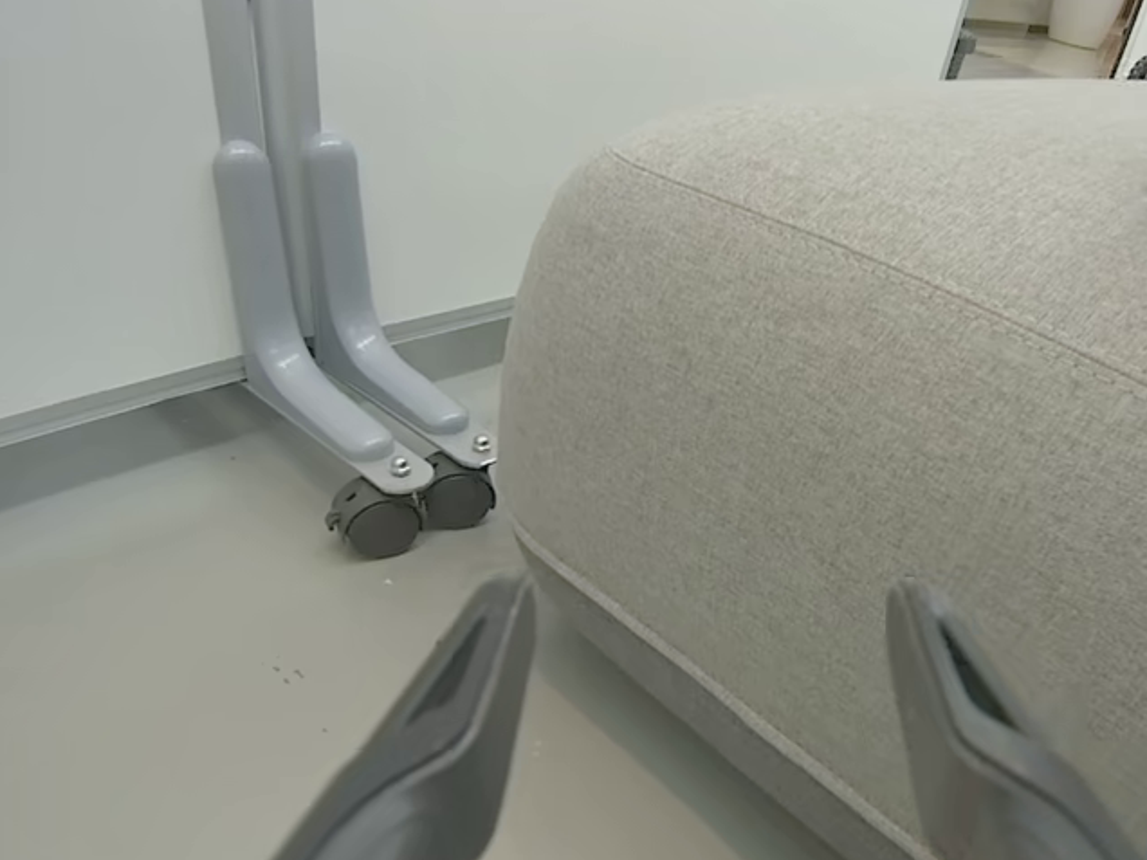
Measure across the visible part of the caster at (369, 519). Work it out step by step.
Physical size ≈ 6.1 cm
Endpoints: (332, 503), (414, 540)
Apparent size = √((414 - 332)² + (540 - 503)²) = 90 px
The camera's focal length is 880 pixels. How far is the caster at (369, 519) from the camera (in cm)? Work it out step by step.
Distance = focal length × physical size / apparent size = 880 × 6.1 / 90 = 59.6 cm
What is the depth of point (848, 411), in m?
0.330
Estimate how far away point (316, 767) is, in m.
0.495
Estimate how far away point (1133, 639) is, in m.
0.283
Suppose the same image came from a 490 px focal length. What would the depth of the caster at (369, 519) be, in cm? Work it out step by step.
Distance = focal length × physical size / apparent size = 490 × 6.1 / 90 = 33.2 cm
